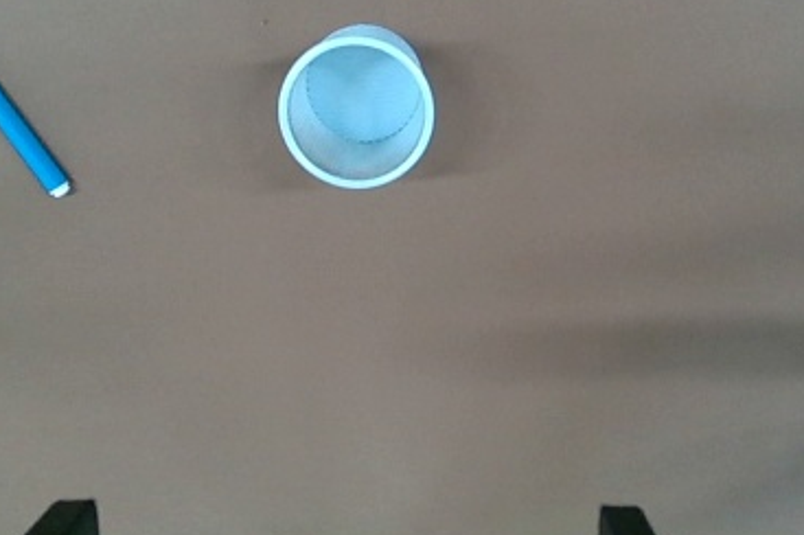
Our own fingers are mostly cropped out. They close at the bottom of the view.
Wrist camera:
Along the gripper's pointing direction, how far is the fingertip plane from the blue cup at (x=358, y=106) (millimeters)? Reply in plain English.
Projected onto the approach axis, the distance from the fingertips to the blue cup at (x=358, y=106) comes to 430 millimeters.
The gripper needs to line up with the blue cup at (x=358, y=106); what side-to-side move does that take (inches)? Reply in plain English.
In the left-right direction, the blue cup at (x=358, y=106) is displaced from the claw by 0.9 inches left.
